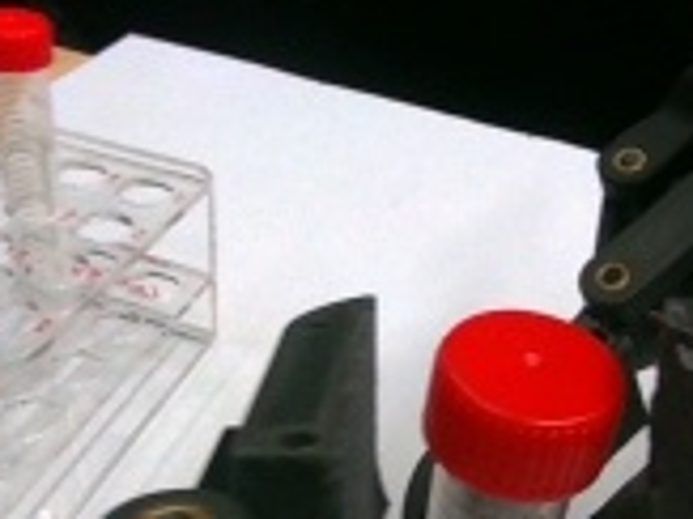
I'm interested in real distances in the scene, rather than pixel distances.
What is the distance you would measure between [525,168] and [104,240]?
0.846ft

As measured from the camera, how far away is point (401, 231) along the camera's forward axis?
0.427m

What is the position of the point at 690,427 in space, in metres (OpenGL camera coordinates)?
(0.032, -0.015, -0.082)

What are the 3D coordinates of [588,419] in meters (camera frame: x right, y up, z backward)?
(0.025, -0.017, -0.094)

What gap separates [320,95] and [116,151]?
23.2 cm

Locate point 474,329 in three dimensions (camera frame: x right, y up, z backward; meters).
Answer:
(0.014, -0.008, -0.103)

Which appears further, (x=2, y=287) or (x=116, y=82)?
(x=116, y=82)

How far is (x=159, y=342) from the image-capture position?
352mm

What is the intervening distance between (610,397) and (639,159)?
0.202ft

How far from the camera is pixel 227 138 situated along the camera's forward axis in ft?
1.605

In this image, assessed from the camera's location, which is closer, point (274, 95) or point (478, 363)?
point (478, 363)

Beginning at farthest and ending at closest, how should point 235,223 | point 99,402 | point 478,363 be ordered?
point 235,223
point 99,402
point 478,363

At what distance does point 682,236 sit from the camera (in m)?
0.136

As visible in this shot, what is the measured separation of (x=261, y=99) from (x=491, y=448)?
44.9 centimetres

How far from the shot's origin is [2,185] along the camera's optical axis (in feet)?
0.951

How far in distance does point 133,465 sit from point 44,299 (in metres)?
0.071

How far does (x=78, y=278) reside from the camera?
272 millimetres

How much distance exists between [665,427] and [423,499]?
0.045m

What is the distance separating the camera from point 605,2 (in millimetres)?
901

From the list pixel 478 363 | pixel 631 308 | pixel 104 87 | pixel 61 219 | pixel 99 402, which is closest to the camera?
pixel 478 363

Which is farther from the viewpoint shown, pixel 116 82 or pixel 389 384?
pixel 116 82

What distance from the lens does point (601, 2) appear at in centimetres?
90.5

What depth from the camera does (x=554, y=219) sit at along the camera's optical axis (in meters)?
0.443
